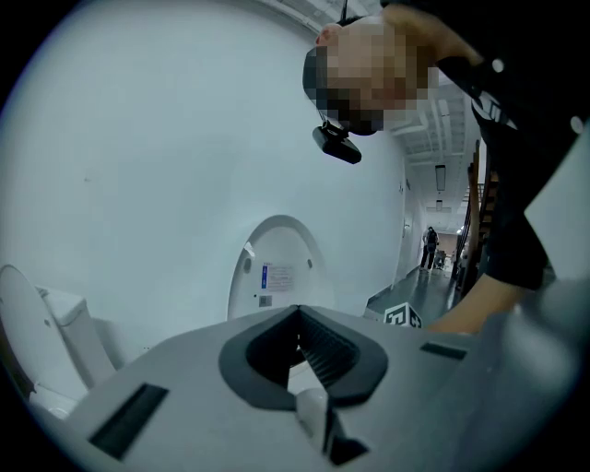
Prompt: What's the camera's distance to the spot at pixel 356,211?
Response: 84.8 centimeters

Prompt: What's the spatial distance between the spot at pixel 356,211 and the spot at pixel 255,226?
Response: 69.1 centimeters

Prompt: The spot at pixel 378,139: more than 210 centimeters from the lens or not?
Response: no

